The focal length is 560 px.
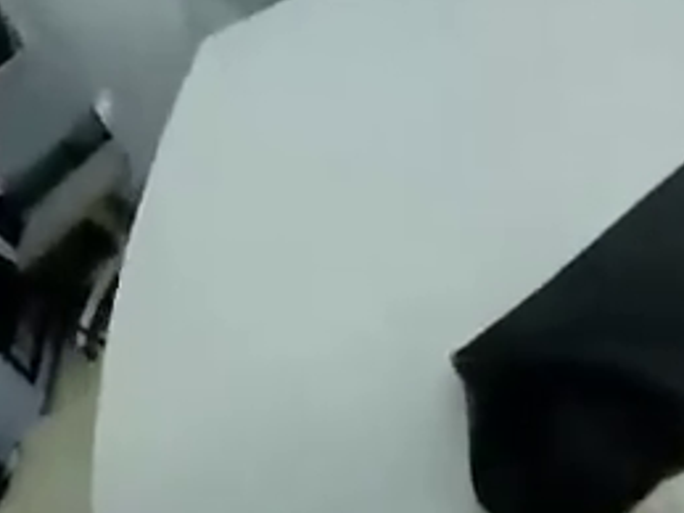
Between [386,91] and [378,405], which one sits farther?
[386,91]

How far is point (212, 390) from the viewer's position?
238 mm

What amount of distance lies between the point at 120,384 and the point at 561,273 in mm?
224

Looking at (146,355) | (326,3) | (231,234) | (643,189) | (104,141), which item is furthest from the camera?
(104,141)

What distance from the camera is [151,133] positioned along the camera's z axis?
2225 mm

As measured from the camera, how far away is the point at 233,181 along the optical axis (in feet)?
1.25

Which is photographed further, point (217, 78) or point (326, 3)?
point (326, 3)

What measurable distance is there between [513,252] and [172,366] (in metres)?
0.17

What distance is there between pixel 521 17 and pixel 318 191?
234mm

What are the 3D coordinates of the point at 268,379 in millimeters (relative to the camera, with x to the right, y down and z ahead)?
(-32, 48, 226)

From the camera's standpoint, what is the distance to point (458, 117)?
0.32m

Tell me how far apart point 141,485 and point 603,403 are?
193mm

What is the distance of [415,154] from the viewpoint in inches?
11.94

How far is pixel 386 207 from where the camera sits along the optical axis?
0.903 ft

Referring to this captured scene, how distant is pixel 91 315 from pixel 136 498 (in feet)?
5.90

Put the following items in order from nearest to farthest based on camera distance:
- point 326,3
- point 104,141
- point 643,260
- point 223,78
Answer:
1. point 643,260
2. point 223,78
3. point 326,3
4. point 104,141

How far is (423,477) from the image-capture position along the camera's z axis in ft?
0.54

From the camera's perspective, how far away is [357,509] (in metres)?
0.17

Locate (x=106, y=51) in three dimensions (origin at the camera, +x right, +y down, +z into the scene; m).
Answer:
(-1.008, -0.784, 2.016)

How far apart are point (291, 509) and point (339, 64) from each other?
387mm

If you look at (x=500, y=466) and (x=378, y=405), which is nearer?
(x=500, y=466)

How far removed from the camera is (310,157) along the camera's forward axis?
0.35 meters

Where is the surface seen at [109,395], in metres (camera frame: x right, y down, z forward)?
(-0.128, 0.067, 0.274)
